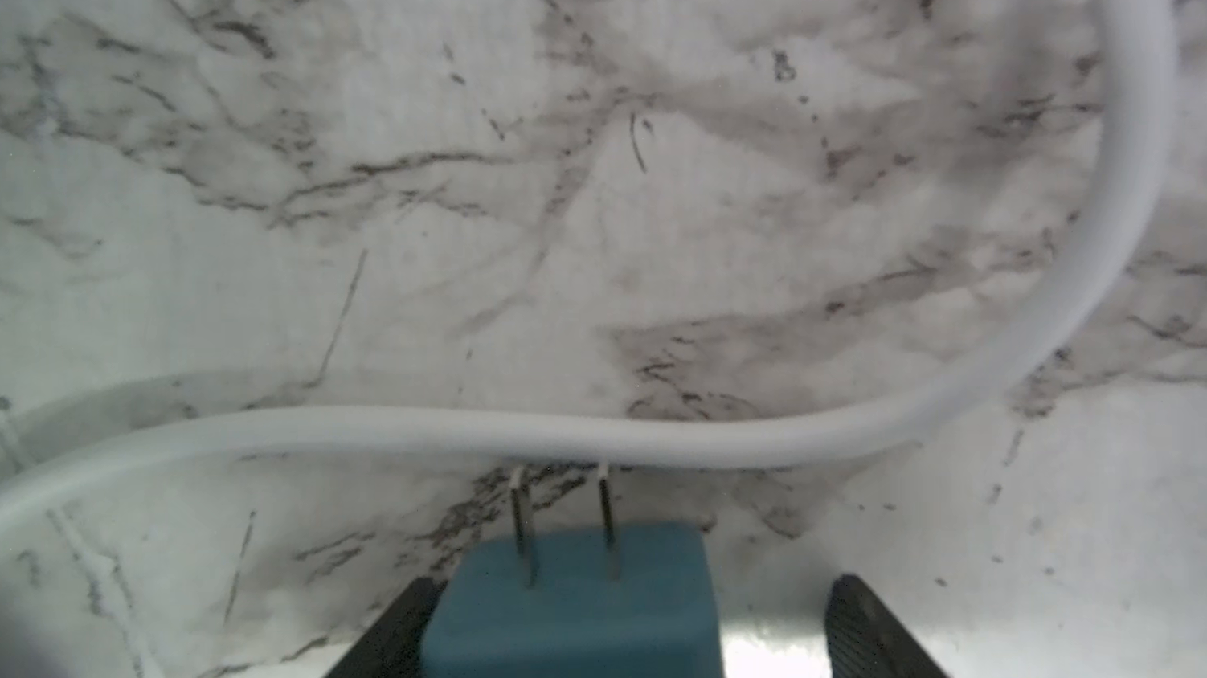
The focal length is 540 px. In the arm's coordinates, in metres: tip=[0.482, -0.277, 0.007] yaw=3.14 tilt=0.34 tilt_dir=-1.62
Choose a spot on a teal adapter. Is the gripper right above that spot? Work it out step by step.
Teal adapter: pixel (574, 651)
Where the gripper would land: (623, 604)
Gap right in the picture ≈ -0.007 m
Gap up in the picture ≈ 0.014 m, ignoring height (the point only appears below the landing spot because of the viewpoint)
Picture right, in the arm's axes = (cos(yaw), sin(yaw)) = (cos(3.14), sin(3.14)) = (-1.000, 0.002)
Picture up, in the arm's axes = (-sin(yaw), cos(yaw)) = (-0.002, -1.000)
Move = gap right · picture right + gap up · picture up = -0.007 · (-1.000, 0.002) + 0.014 · (-0.002, -1.000) = (0.007, -0.014) m
Goal = tip + move = (0.482, -0.277) + (0.007, -0.014) = (0.489, -0.291) m
Length of the move = √(0.007² + (-0.014)²) = 0.016 m
Lined up (within 0.02 m)? 0.016 < 0.02, so yes
